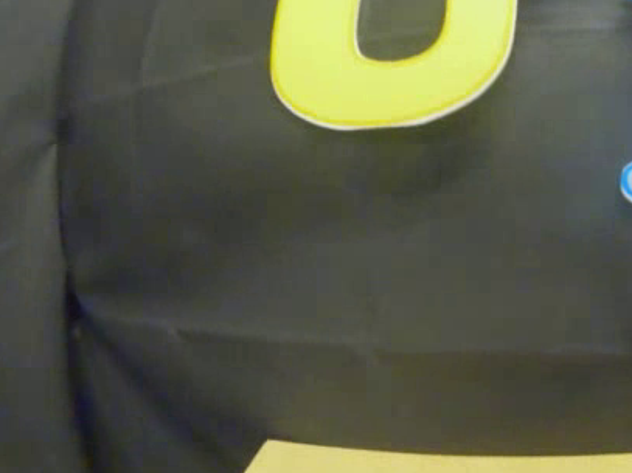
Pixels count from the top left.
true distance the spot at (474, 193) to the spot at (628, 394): 330 millimetres
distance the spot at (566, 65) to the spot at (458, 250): 256 millimetres
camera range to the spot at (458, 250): 527 millimetres
